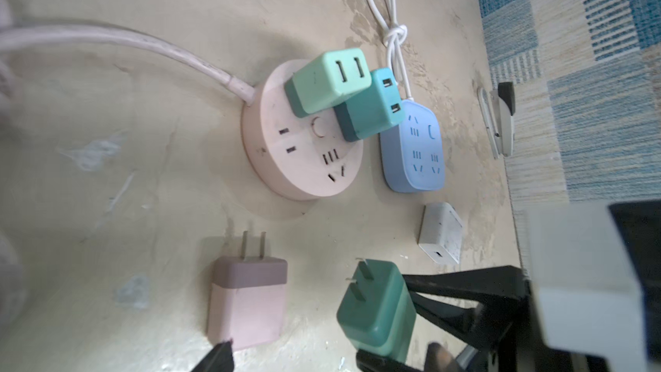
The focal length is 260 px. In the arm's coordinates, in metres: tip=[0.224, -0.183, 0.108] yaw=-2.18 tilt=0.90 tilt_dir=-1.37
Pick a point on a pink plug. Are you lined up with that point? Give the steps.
Pink plug: at (248, 305)
Where the gripper would land if lowered straight down: (242, 290)
Offset right in the picture ≈ 0.004 m
Offset up in the picture ≈ -0.009 m
Picture right, in the arm's axes = (cos(yaw), sin(yaw)) = (cos(-2.18), sin(-2.18)) = (-0.572, -0.820)
Picture up, in the arm's axes = (-sin(yaw), cos(yaw)) = (0.820, -0.572)
Move = offset right · picture right + offset up · picture up = 0.004 · (-0.572, -0.820) + (-0.009) · (0.820, -0.572) = (-0.010, 0.002) m
Goal = tip + move = (0.224, -0.183) + (-0.010, 0.002) = (0.214, -0.181) m
Length of the move = √((-0.010)² + 0.002²) = 0.010 m
Lined up (within 0.02 m)? 0.010 < 0.02, so yes
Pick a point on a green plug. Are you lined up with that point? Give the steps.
Green plug: at (374, 312)
Where the gripper would land if lowered straight down: (242, 290)
Offset right in the picture ≈ 0.045 m
Offset up in the picture ≈ -0.007 m
Picture right, in the arm's axes = (cos(yaw), sin(yaw)) = (cos(-2.18), sin(-2.18)) = (-0.572, -0.820)
Picture up, in the arm's axes = (-sin(yaw), cos(yaw)) = (0.820, -0.572)
Move = offset right · picture right + offset up · picture up = 0.045 · (-0.572, -0.820) + (-0.007) · (0.820, -0.572) = (-0.031, -0.033) m
Goal = tip + move = (0.224, -0.183) + (-0.031, -0.033) = (0.193, -0.216) m
Length of the move = √((-0.031)² + (-0.033)²) = 0.045 m
Lined up (within 0.02 m)? 0.045 ≥ 0.02, so no
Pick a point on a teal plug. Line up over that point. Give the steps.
Teal plug: at (371, 112)
Where the gripper would land if lowered straight down: (242, 290)
Offset right in the picture ≈ 0.079 m
Offset up in the picture ≈ 0.110 m
Picture right, in the arm's axes = (cos(yaw), sin(yaw)) = (cos(-2.18), sin(-2.18)) = (-0.572, -0.820)
Picture up, in the arm's axes = (-sin(yaw), cos(yaw)) = (0.820, -0.572)
Move = offset right · picture right + offset up · picture up = 0.079 · (-0.572, -0.820) + 0.110 · (0.820, -0.572) = (0.045, -0.128) m
Goal = tip + move = (0.224, -0.183) + (0.045, -0.128) = (0.269, -0.311) m
Length of the move = √(0.045² + (-0.128)²) = 0.136 m
Lined up to begin with (within 0.02 m)? 0.136 ≥ 0.02, so no
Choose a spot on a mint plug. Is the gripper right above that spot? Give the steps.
Mint plug: at (327, 82)
Where the gripper would land if lowered straight down: (242, 290)
Offset right in the picture ≈ 0.030 m
Offset up in the picture ≈ 0.112 m
Picture right, in the arm's axes = (cos(yaw), sin(yaw)) = (cos(-2.18), sin(-2.18)) = (-0.572, -0.820)
Picture up, in the arm's axes = (-sin(yaw), cos(yaw)) = (0.820, -0.572)
Move = offset right · picture right + offset up · picture up = 0.030 · (-0.572, -0.820) + 0.112 · (0.820, -0.572) = (0.075, -0.089) m
Goal = tip + move = (0.224, -0.183) + (0.075, -0.089) = (0.299, -0.272) m
Length of the move = √(0.075² + (-0.089)²) = 0.116 m
Lined up (within 0.02 m)? 0.116 ≥ 0.02, so no
